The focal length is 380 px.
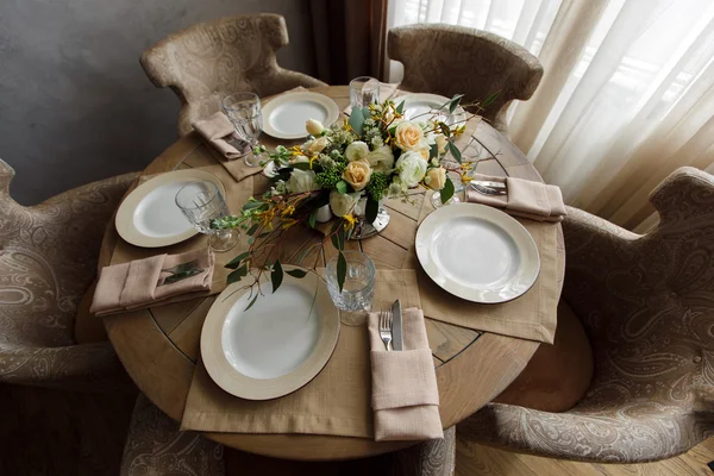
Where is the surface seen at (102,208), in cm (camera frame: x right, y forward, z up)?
(-91, 135, 10)

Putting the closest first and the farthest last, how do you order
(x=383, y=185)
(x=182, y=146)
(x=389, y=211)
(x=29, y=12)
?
(x=383, y=185)
(x=389, y=211)
(x=182, y=146)
(x=29, y=12)

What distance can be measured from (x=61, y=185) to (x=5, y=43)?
701 millimetres

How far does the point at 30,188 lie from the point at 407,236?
2.02 m

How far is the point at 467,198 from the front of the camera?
1056 mm

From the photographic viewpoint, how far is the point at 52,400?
157 centimetres

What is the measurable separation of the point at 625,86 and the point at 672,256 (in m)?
0.79

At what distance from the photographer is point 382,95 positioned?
4.59 ft

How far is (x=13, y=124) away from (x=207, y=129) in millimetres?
1116

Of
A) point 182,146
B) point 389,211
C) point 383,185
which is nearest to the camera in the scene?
point 383,185

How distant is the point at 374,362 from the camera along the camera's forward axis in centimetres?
75

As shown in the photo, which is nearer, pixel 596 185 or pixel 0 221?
pixel 0 221

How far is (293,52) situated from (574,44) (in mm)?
1605

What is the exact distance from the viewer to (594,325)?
3.93 ft

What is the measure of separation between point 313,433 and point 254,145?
837mm

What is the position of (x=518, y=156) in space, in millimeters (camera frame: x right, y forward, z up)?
(512, 1200, 259)

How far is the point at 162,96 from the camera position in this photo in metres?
2.04

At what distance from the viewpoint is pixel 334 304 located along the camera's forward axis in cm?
83

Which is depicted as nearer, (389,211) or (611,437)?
(611,437)

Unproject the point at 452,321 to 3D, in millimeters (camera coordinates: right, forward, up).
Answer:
(210, 830, -184)

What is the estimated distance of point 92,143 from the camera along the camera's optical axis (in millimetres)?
1943

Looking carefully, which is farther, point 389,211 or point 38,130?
point 38,130

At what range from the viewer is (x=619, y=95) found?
148cm
